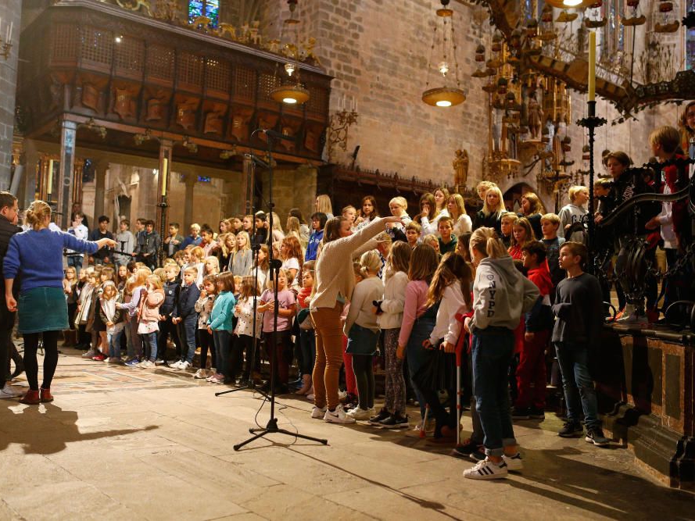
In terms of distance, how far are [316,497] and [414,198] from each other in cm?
1482

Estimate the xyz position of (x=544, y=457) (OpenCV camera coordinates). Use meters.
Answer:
(1.27, 1.27, 4.17)

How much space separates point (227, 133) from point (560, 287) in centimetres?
1130

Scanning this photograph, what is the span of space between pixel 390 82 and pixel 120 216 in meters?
11.3

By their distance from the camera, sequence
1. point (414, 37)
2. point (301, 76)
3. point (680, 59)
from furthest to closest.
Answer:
point (680, 59), point (414, 37), point (301, 76)

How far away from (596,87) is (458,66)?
8.26 m

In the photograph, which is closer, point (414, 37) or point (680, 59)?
point (414, 37)

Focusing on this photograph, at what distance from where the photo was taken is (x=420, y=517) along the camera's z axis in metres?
2.93

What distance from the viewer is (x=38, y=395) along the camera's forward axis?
543 cm

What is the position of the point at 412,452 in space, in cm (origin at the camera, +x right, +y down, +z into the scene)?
(42, 126, 425)

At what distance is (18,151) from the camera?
1521cm

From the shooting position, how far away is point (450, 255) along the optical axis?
4.60m

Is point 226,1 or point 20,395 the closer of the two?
point 20,395

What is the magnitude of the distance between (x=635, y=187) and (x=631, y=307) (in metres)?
0.91

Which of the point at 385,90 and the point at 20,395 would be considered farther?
the point at 385,90

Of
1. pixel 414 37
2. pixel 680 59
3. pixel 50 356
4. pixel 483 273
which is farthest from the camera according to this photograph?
pixel 680 59

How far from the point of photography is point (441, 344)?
14.4 ft

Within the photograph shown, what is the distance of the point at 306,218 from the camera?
16047 mm

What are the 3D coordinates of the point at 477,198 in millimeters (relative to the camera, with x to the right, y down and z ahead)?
(3526, -1700, 17638)

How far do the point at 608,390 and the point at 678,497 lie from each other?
1537 millimetres

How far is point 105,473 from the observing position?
344 centimetres

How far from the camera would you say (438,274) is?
4558 mm

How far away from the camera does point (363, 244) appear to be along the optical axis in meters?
4.96
